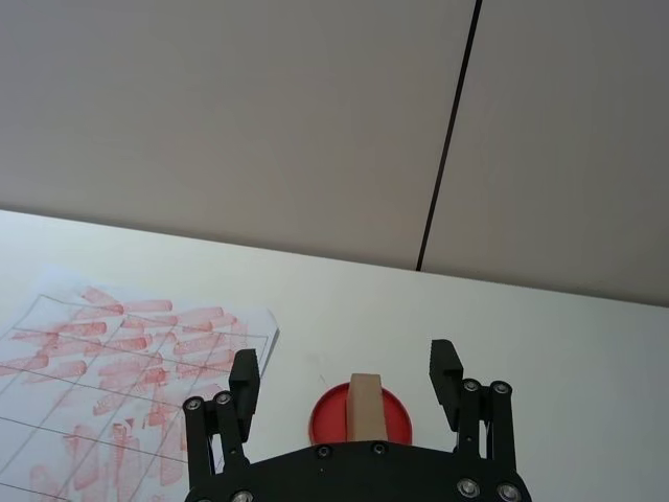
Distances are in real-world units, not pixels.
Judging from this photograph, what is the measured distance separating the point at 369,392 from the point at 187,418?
0.13 metres

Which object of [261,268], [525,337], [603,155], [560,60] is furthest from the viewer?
[261,268]

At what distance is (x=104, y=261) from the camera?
37.8 cm

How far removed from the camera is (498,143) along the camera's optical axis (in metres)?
0.32

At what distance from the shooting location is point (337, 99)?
32.0cm

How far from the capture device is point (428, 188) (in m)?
0.35

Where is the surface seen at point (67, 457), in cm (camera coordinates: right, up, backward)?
(-15.9, -12.4, -24.5)

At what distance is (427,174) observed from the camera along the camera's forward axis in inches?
13.55

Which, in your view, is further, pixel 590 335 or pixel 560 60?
pixel 590 335

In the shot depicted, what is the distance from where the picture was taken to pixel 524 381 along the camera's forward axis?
12.28 inches

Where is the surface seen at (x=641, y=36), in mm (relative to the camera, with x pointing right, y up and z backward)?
(198, 138, -262)

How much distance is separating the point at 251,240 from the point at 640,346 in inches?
14.16

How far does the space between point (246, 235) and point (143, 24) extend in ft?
0.64

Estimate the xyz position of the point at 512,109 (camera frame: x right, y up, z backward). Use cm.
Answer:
(13.3, 10.5, -30.2)

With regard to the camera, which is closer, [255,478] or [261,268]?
[255,478]

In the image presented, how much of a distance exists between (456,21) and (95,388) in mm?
351

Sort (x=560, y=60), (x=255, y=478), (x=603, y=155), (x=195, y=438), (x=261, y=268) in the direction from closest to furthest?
(x=255, y=478), (x=195, y=438), (x=560, y=60), (x=603, y=155), (x=261, y=268)

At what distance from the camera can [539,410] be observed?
293 mm

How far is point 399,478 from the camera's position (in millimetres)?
101

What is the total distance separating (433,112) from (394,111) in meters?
0.03

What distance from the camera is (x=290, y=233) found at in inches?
15.87

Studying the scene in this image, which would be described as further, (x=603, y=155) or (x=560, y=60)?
(x=603, y=155)

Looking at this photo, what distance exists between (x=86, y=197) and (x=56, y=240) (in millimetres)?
52
